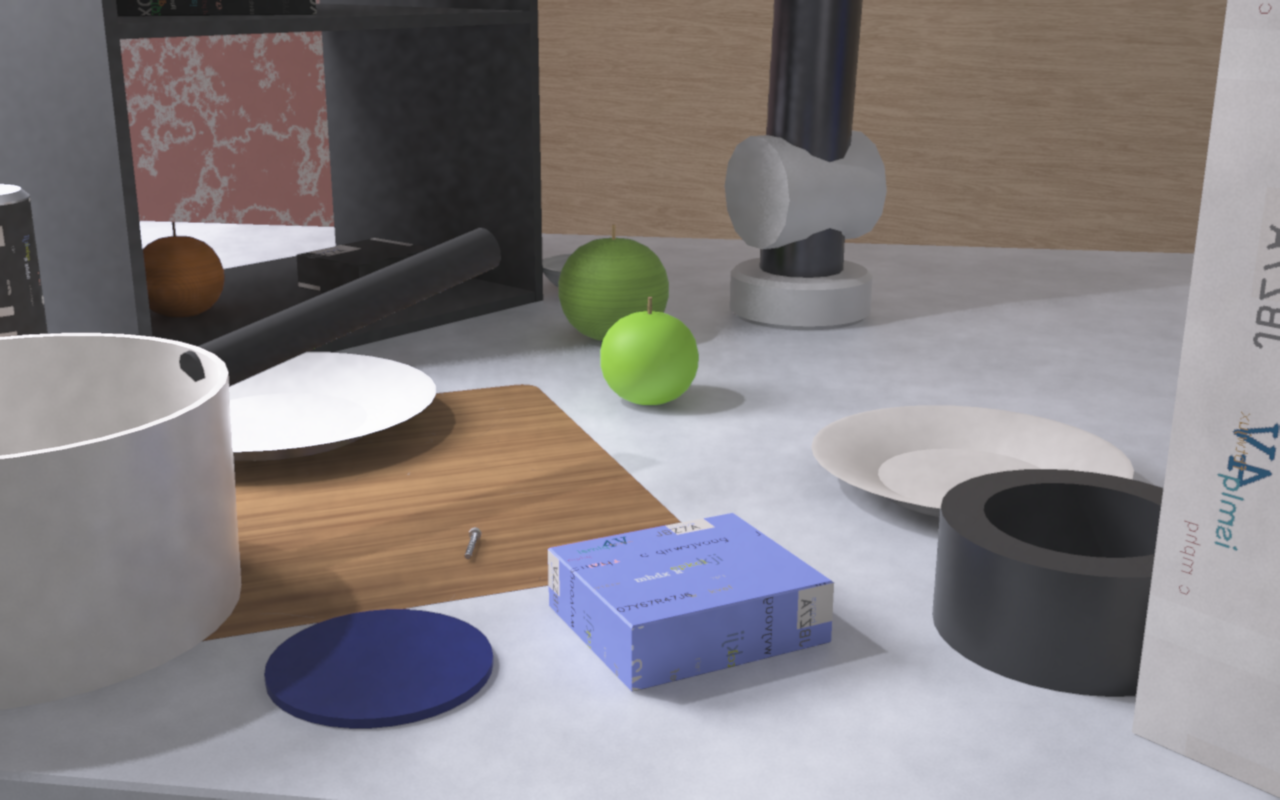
Of the box at pixel 688,599 and the plate at pixel 952,450, the camera is farther from the plate.
Of the bolt at pixel 473,539 and the coaster at pixel 378,668, the camera is closer to the coaster.
Between the point at 172,367 and the point at 1155,472, the one lying at greater depth is the point at 1155,472.
Measured from the camera, the point at 524,6 is 101.0 cm away.
